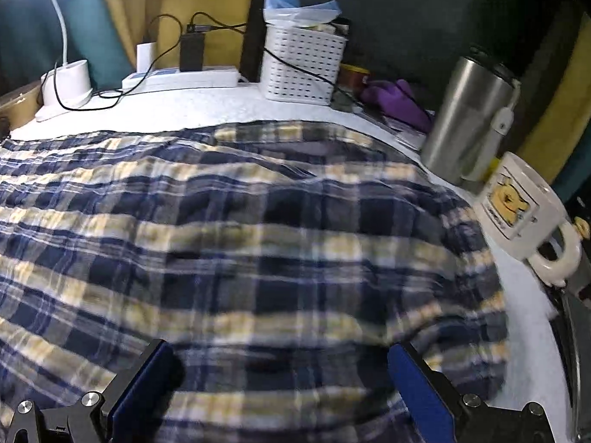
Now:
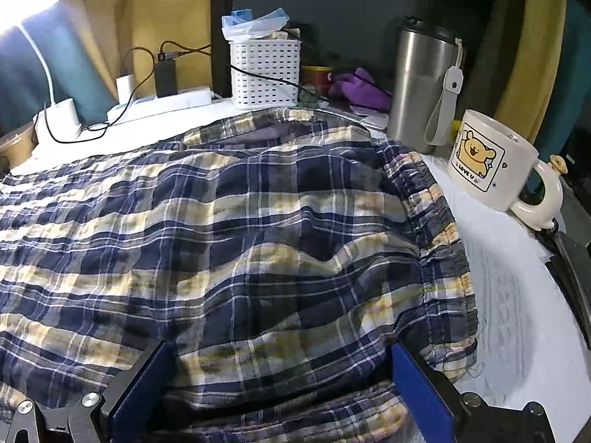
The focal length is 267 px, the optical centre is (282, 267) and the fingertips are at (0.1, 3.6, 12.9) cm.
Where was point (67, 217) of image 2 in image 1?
[71, 204]
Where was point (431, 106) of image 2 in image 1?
[473, 141]
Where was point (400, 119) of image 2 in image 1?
[438, 144]
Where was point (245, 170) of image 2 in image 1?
[301, 199]
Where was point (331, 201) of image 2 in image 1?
[390, 250]
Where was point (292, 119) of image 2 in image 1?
[347, 141]
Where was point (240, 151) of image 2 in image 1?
[283, 165]
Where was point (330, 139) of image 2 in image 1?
[390, 174]
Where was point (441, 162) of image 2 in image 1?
[469, 196]
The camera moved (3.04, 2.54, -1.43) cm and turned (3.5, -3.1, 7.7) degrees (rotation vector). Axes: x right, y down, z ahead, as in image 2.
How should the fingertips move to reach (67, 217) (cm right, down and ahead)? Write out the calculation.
Match in image 1: (71, 204)
Lens distortion: too large to triangulate
Depth by eye ≈ 15.1 cm
Right of the camera ≈ -16.2 cm
Down from the camera ≈ -3.8 cm
From the fingertips = (right, down, depth) - fingertips = (-16.2, -3.8, 15.1) - (0.1, 3.6, 12.9) = (-16.3, -7.4, 2.2) cm
Between the fingers? no
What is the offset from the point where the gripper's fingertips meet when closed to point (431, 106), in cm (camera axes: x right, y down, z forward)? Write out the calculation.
Match in image 1: (473, 141)
Lens distortion: too large to triangulate
Depth by eye ≈ 20.9 cm
Right of the camera ≈ 15.7 cm
Down from the camera ≈ -16.9 cm
From the fingertips = (right, down, depth) - fingertips = (15.7, -16.9, 20.9) - (0.1, 3.6, 12.9) = (15.6, -20.5, 8.0) cm
Between the fingers? no
